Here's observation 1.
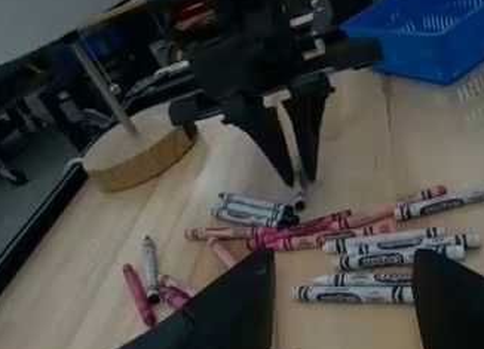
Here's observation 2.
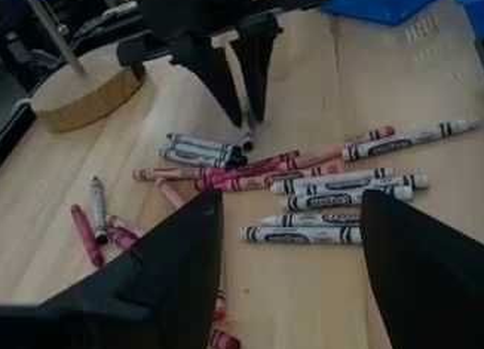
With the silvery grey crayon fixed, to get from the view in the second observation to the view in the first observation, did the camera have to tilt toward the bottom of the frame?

no

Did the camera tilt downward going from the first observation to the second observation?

yes

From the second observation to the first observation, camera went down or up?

up

